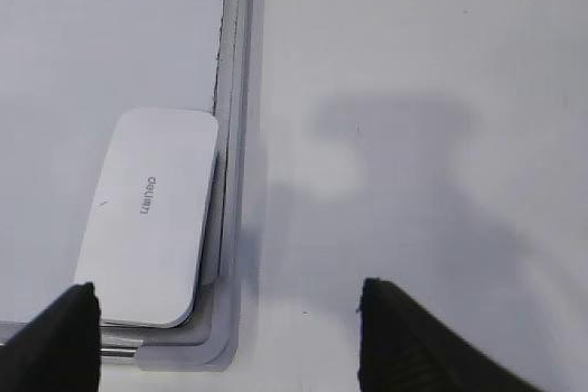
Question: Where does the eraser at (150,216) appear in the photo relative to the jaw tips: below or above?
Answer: above

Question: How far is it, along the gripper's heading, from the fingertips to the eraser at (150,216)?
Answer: about 0.159 m

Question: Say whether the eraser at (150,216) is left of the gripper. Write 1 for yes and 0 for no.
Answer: 1

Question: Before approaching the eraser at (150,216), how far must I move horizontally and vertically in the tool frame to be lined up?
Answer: 0.037 m left, 0.053 m down

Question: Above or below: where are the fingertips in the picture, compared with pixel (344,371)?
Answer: above

